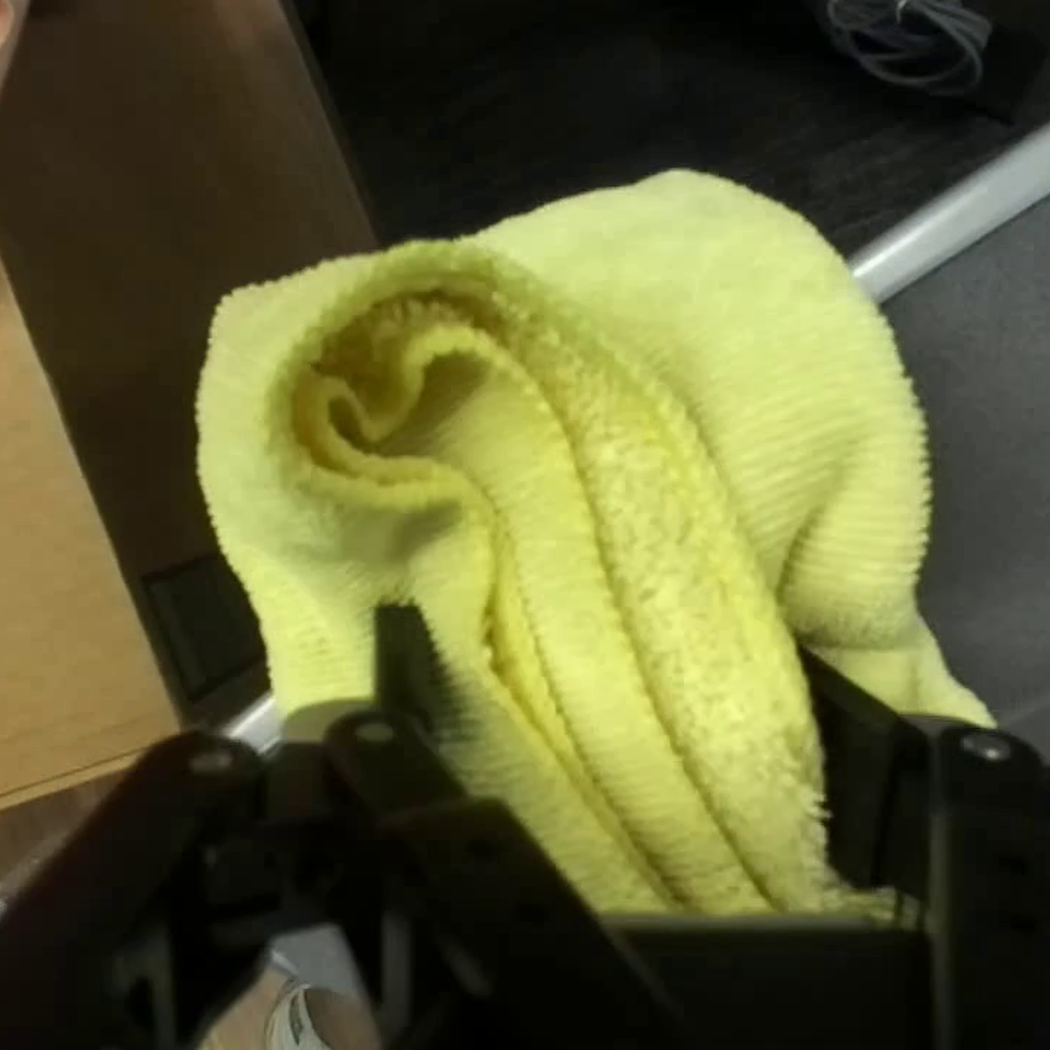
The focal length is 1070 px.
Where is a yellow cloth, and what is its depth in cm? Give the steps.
Position in the image: (565, 432)
Opposite edges: (270, 667), (927, 494)
Size in pixels = √((927 − 270)² + (667 − 494)²) = 679 px
True size ≈ 9.5 cm
Distance from the camera = focal length × true size ÷ size in pixels = 1070 × 9.5 ÷ 679 = 15.0 cm
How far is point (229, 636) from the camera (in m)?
0.33
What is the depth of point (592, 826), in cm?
14.2
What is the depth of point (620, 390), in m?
0.14
